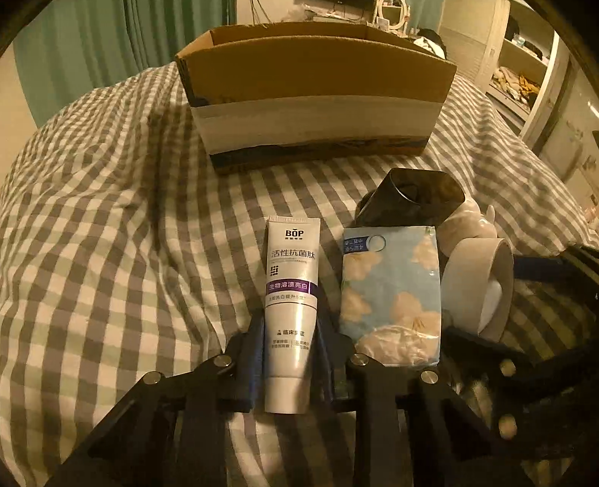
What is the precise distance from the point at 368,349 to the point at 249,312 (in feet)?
0.21

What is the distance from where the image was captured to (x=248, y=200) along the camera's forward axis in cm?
16.3

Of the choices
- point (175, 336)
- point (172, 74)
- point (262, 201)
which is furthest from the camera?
point (172, 74)

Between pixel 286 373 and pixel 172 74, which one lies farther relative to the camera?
pixel 172 74

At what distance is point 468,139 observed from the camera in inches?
8.87

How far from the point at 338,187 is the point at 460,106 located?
12.11 inches

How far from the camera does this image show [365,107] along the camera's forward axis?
157 millimetres

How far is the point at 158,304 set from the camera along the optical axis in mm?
117

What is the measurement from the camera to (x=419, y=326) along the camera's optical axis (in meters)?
0.09

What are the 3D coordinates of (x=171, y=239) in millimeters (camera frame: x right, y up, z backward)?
(-88, 4, -144)

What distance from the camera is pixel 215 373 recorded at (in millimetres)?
70

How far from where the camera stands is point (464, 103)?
0.26m

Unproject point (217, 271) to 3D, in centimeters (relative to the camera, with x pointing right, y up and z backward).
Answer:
(-5.0, -1.7, -13.4)

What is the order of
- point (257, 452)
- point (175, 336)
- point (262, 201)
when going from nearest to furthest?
point (257, 452) < point (175, 336) < point (262, 201)

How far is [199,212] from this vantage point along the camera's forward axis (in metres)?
0.16

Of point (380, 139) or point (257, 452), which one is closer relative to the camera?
point (257, 452)

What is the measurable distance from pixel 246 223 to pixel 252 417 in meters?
0.12

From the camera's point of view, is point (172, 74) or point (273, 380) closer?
point (273, 380)

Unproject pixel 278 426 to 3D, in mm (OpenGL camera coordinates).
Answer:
(-10, -88, -87)

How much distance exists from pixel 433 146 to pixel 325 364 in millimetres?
250

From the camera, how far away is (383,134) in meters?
0.18

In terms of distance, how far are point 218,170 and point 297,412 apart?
176 millimetres

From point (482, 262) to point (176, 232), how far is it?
0.624ft
